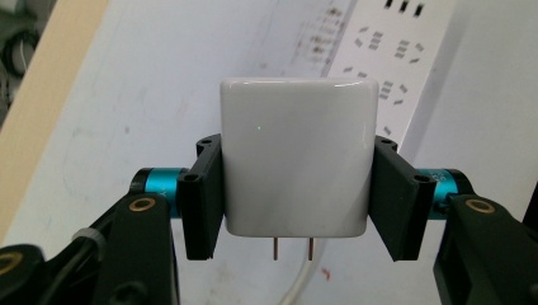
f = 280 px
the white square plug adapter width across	5cm
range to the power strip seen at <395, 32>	26cm
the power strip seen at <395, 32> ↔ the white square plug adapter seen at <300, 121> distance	23cm
